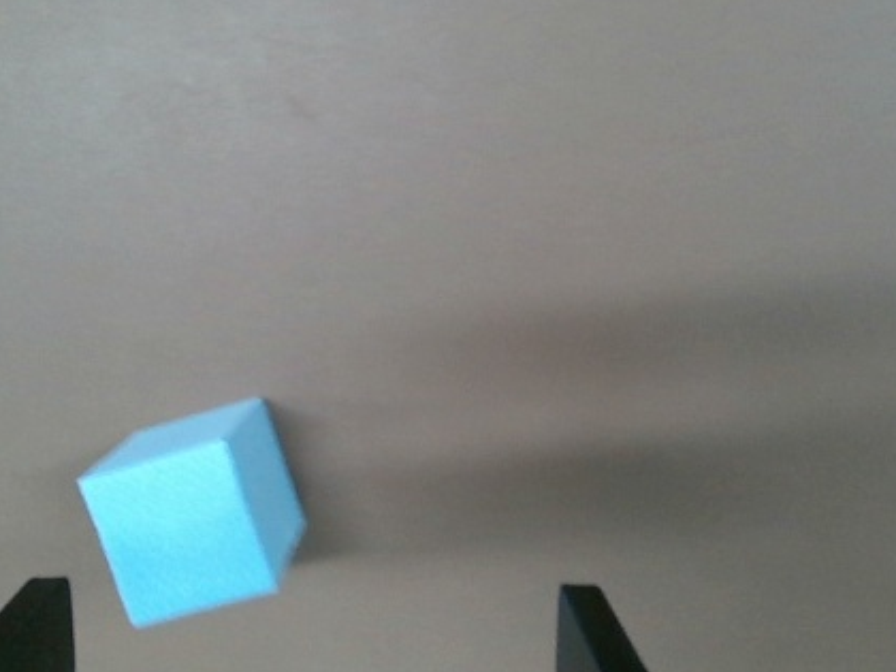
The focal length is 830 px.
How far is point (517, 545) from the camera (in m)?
0.354
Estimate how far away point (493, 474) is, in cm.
35.0
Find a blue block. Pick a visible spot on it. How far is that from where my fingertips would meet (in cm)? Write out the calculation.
Where the fingertips would meet: pixel (322, 600), depth ≈ 16.4 cm
Blue block: pixel (193, 508), depth ≈ 29.3 cm
Ahead = object depth − fingertip depth = 29.3 − 16.4 = 12.9 cm
Right of the fingertips ≈ -5.5 cm
Down from the fingertips ≈ 1.5 cm
Total distance = √(ahead² + right² + down²) = √(12.9² + (-5.5)² + 1.5²) = 14.1 cm
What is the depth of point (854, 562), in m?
0.345
